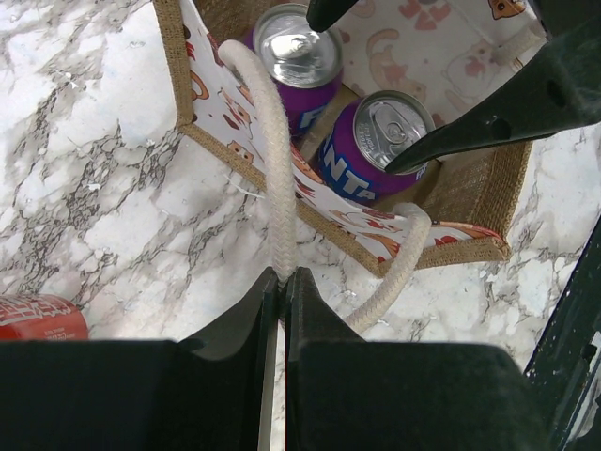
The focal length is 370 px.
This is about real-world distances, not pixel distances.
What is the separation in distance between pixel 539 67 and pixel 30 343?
0.12 meters

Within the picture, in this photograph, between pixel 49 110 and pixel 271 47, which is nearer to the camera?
pixel 271 47

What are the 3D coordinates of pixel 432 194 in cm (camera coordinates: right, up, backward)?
(11.2, 3.1, -32.0)

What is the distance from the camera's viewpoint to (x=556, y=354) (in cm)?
35.1

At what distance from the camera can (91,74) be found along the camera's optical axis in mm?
299

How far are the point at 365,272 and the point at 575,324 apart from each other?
22.5 centimetres

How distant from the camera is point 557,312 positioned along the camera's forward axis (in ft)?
1.18

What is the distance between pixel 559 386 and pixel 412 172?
28.6 cm

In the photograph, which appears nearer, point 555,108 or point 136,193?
point 555,108

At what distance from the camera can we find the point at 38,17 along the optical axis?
0.30 m

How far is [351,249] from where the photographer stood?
316 millimetres

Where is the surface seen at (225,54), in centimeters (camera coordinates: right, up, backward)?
(-3.2, 7.3, -15.1)

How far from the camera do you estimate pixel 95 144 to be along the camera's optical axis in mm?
291

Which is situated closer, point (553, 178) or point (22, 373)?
point (22, 373)

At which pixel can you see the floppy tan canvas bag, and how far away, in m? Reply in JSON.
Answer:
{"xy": [470, 187], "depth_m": 0.226}

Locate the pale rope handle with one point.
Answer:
(268,159)

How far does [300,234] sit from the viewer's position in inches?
12.42

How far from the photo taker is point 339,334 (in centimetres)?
8.2

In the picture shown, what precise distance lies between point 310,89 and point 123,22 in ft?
0.68
